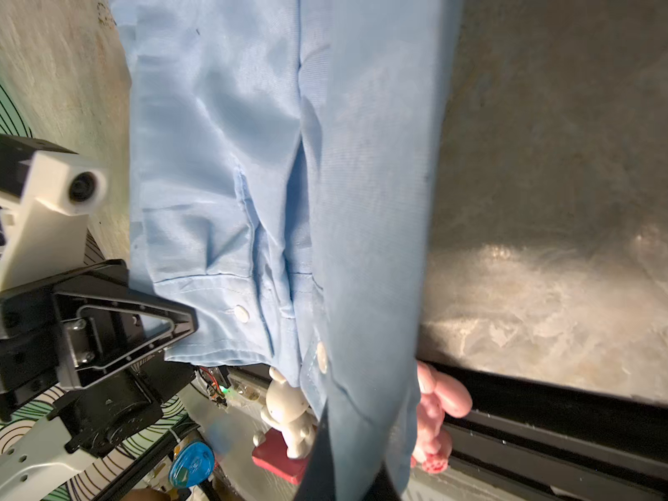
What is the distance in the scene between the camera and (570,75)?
0.083m

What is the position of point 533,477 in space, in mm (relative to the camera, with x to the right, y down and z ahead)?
(110, 118, 152)

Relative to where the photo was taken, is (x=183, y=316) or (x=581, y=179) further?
(x=183, y=316)

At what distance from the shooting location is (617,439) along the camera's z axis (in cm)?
11.9

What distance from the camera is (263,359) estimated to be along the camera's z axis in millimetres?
194

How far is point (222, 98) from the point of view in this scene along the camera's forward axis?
0.149 meters

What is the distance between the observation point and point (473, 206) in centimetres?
11.6

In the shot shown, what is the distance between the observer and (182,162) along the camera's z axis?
0.172 meters

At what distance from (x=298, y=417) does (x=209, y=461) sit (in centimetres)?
67.8

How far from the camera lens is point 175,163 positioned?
6.81 inches

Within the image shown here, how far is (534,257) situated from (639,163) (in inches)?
1.63

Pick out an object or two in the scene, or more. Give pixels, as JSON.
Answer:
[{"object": "cloth", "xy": [365, 217]}]

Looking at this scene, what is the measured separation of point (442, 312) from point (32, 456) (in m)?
0.448

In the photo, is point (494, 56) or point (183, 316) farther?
point (183, 316)

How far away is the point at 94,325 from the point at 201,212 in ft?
0.315

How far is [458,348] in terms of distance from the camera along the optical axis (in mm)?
149

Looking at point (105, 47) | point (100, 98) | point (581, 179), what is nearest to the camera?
point (581, 179)

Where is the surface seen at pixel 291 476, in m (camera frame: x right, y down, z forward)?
(-0.035, 0.178, 0.241)
